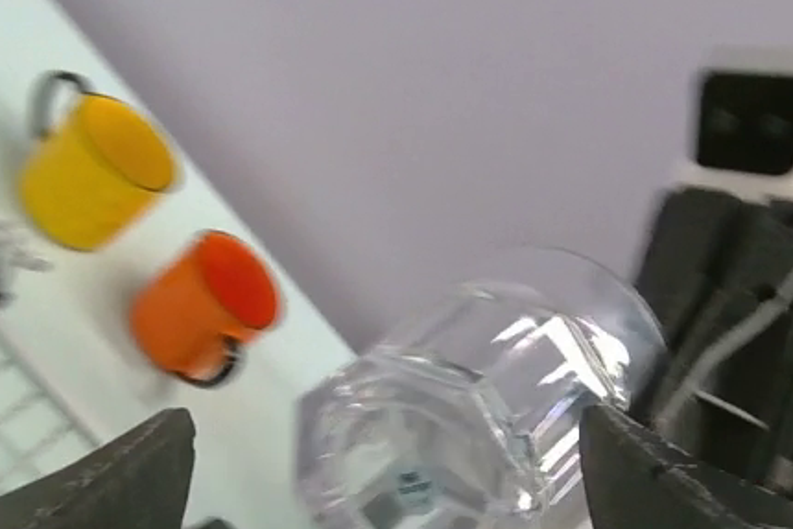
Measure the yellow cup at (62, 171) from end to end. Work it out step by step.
True span ≈ 11.0 cm
Opposite edges: (22, 206), (134, 110)
Apparent span = sqrt((134 - 22)^2 + (206 - 110)^2) = 148 px
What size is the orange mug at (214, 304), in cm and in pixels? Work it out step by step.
True span ≈ 11.3 cm
Opposite edges: (156, 363), (259, 260)
Apparent span = sqrt((259 - 156)^2 + (363 - 260)^2) = 146 px
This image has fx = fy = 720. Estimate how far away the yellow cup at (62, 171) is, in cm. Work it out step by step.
Distance = focal length * true span / apparent span = 720 * 11.0 / 148 = 53.5 cm
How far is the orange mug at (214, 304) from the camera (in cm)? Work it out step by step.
Distance = focal length * true span / apparent span = 720 * 11.3 / 146 = 55.7 cm
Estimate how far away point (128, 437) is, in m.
0.123
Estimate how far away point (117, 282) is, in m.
0.563
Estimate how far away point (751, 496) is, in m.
0.095
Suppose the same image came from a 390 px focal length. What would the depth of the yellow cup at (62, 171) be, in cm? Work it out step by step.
Distance = focal length * true span / apparent span = 390 * 11.0 / 148 = 29.0 cm
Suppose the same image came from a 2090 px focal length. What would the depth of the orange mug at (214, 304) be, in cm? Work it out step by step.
Distance = focal length * true span / apparent span = 2090 * 11.3 / 146 = 161.8 cm
